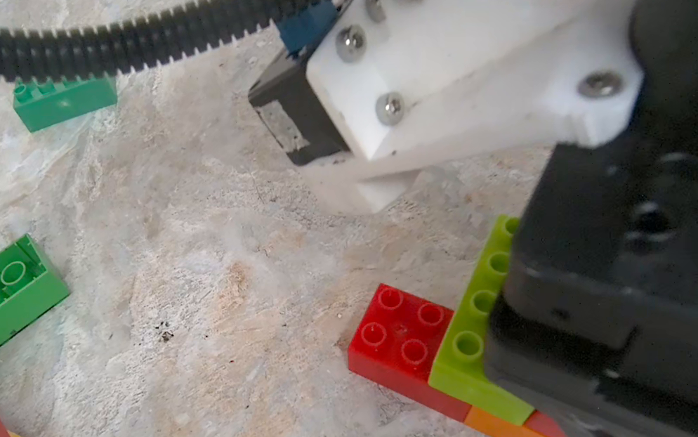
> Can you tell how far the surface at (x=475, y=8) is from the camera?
approximately 11.2 centimeters
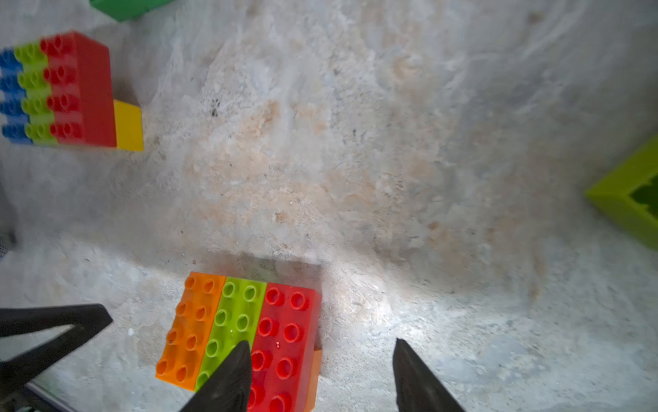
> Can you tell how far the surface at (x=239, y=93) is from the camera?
approximately 15.9 centimeters
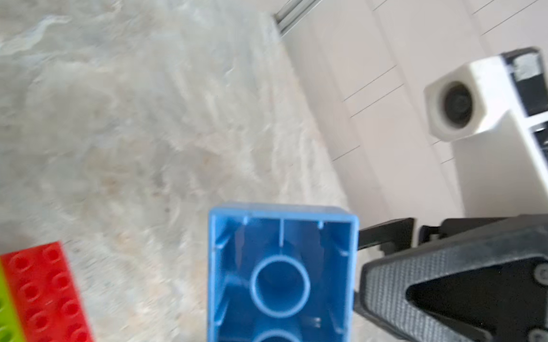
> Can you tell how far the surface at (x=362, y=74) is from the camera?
approximately 68.2 centimeters
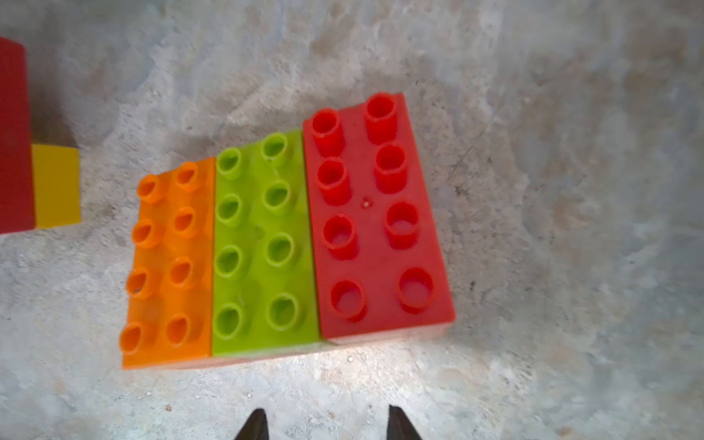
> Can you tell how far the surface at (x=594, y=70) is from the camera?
approximately 11.1 centimeters
